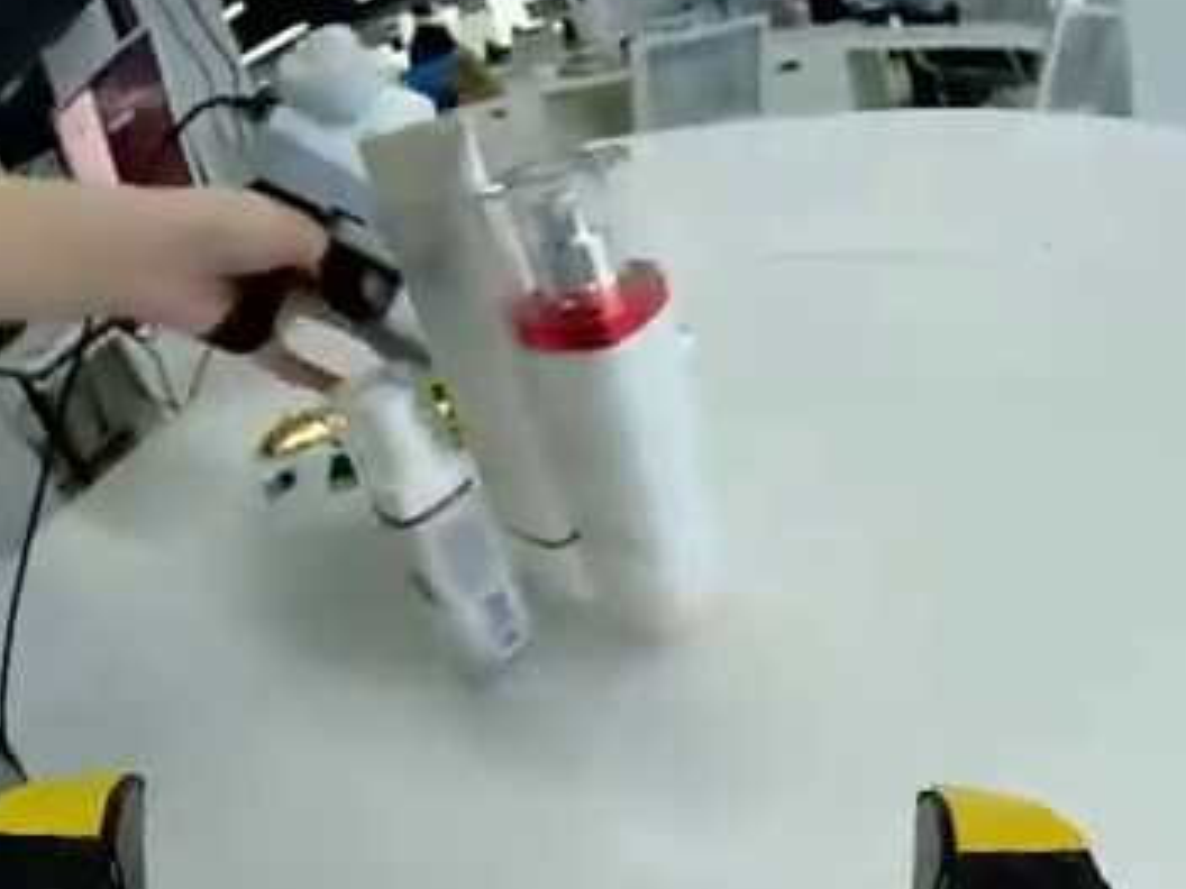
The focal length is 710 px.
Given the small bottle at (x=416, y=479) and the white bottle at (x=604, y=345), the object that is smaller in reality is the small bottle.
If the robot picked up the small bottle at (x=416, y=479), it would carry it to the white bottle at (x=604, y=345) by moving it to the right in the frame.
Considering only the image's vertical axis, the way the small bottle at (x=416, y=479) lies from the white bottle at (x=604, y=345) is down.
